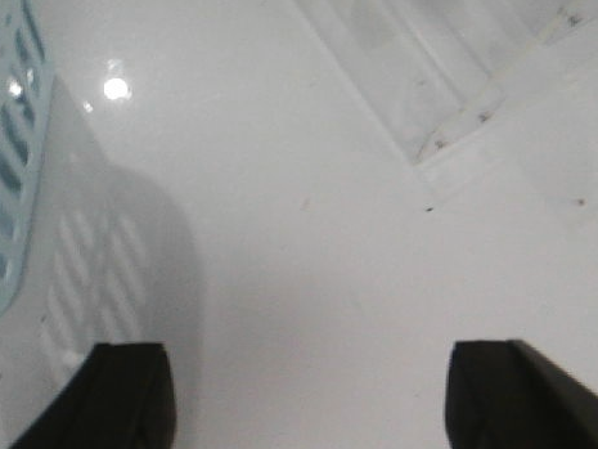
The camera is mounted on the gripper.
Operator: The spot at pixel <169, 12>: more than 0.6 m from the lens or not?
Robot: nope
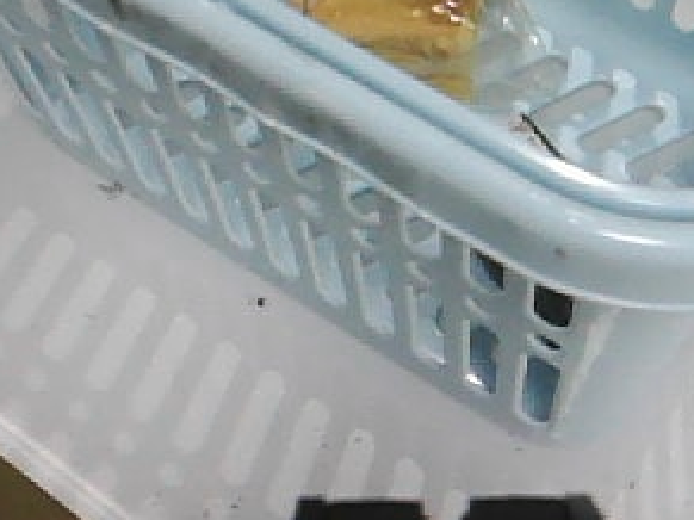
Operator: The spot at pixel <160, 363>: more than 0.2 m from the lens or not?
Robot: yep
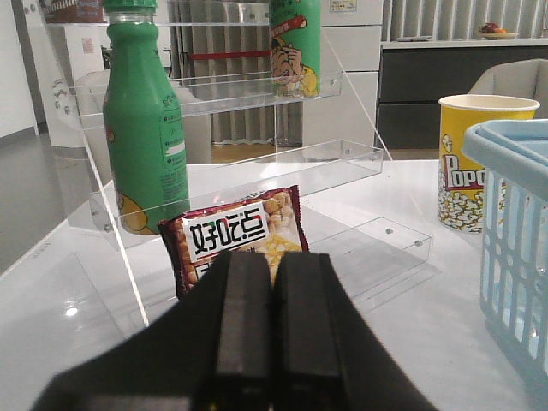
Operator: The spot at pixel <378, 181>: more than 1 m from the lens or not?
Robot: nope
